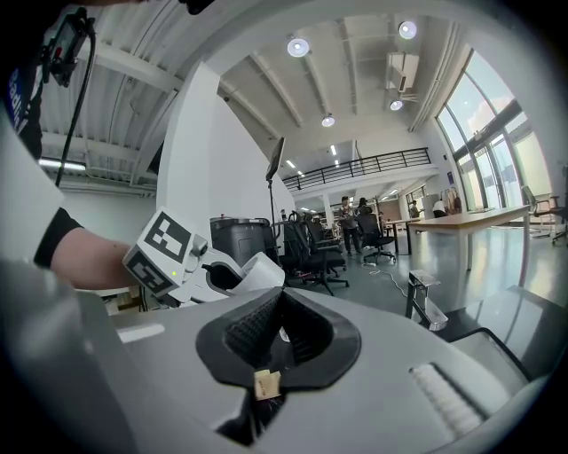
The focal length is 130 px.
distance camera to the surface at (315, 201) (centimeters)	612.2
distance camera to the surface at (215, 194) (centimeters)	153.5
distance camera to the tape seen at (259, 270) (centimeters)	21.8
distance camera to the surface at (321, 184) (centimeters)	541.0
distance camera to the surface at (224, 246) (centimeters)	101.8
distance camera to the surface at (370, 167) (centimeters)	481.3
